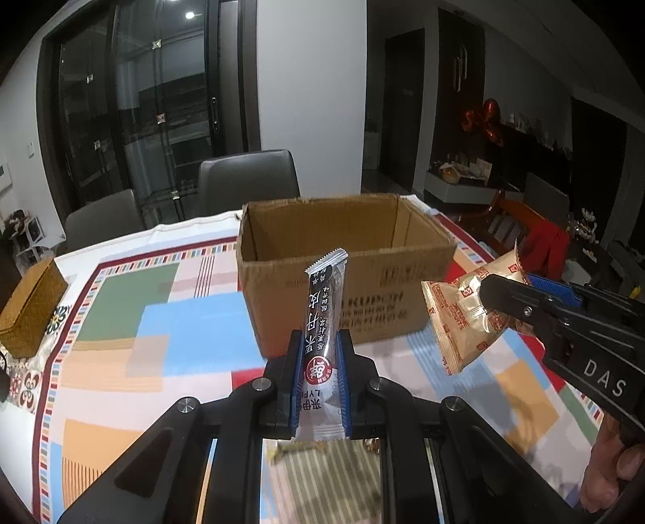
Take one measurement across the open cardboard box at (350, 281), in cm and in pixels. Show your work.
Real size ≈ 20.4 cm
Edge pixels: (337, 197), (361, 344)
Size in the image = sqrt((361 - 337)^2 + (344 - 197)^2) = 149 px
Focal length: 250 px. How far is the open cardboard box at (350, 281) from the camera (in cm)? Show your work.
Distance from the camera = focal length * real size / size in the image = 250 * 20.4 / 149 = 34.2 cm
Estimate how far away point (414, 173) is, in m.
2.579
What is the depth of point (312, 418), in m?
0.094
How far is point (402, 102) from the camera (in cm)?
243.7
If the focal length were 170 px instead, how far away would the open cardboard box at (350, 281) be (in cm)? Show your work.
Distance from the camera = focal length * real size / size in the image = 170 * 20.4 / 149 = 23.3 cm
